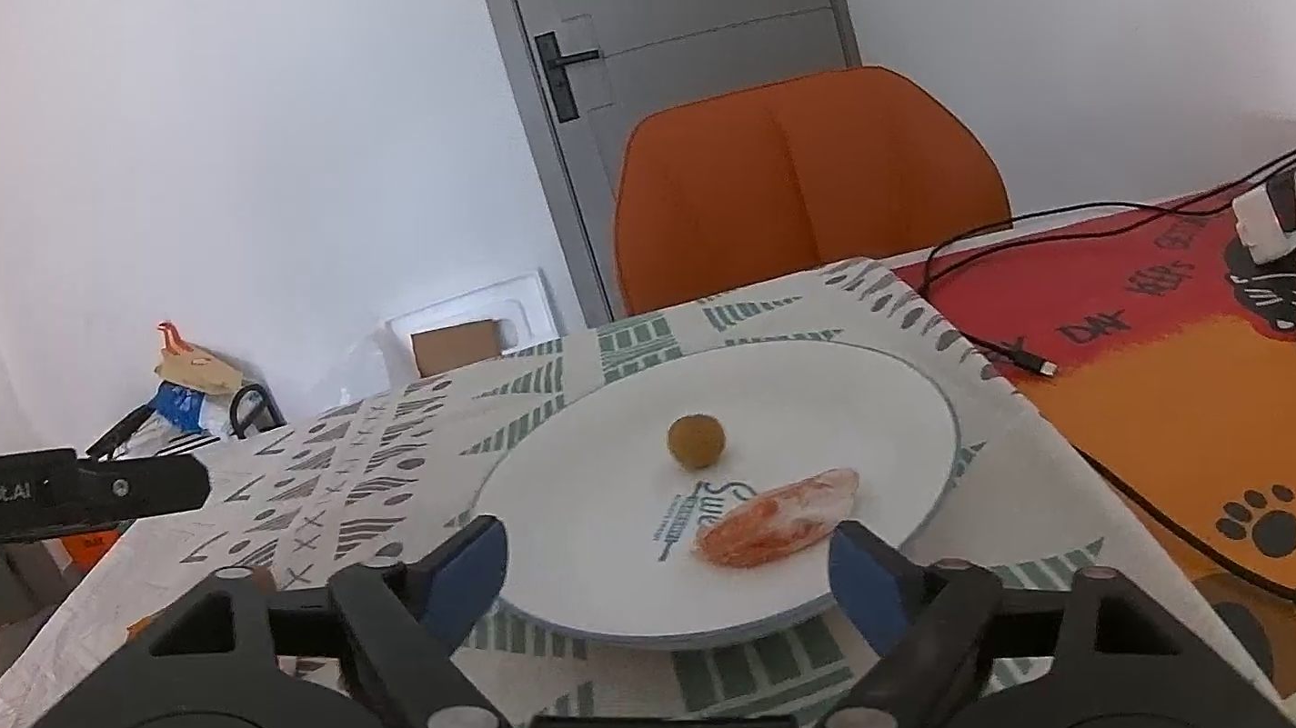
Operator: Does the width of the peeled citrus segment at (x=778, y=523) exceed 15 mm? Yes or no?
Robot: yes
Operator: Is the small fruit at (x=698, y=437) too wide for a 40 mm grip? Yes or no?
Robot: no
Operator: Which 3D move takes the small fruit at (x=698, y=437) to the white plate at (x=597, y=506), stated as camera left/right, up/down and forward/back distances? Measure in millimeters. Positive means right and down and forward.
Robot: -48, 32, -9
